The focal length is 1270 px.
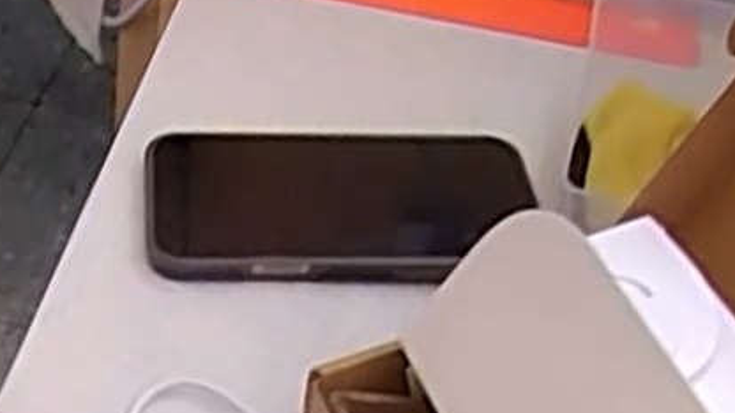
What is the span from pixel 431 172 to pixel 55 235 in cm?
90.8

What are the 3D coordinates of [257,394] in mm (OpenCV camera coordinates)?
(-39, 65, 448)

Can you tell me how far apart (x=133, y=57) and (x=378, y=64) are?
314mm

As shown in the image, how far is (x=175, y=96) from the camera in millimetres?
528

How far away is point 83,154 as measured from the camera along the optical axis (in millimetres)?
1409

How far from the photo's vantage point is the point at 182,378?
0.449 m

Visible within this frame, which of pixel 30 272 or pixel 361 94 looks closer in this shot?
pixel 361 94

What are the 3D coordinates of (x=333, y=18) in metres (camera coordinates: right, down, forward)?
(-0.016, -0.089, 0.600)

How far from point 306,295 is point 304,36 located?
0.149 metres

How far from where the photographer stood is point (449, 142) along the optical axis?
53.3 cm

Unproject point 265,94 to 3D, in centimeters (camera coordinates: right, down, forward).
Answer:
(-4.3, -4.8, 54.1)

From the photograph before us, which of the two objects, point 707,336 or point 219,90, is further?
point 219,90

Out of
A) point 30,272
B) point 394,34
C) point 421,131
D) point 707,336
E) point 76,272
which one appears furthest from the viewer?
point 30,272

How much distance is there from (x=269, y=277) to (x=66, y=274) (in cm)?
7.7

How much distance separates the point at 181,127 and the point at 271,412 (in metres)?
0.136

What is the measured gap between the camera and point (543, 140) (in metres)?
0.540

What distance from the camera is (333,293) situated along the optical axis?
48.9cm

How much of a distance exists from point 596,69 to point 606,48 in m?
0.018

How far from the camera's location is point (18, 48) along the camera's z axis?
1.503m

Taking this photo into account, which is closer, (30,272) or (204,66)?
(204,66)

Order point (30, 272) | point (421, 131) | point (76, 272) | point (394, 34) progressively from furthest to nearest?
point (30, 272) → point (394, 34) → point (421, 131) → point (76, 272)

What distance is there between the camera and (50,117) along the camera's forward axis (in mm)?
1435

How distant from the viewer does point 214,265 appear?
0.484 meters
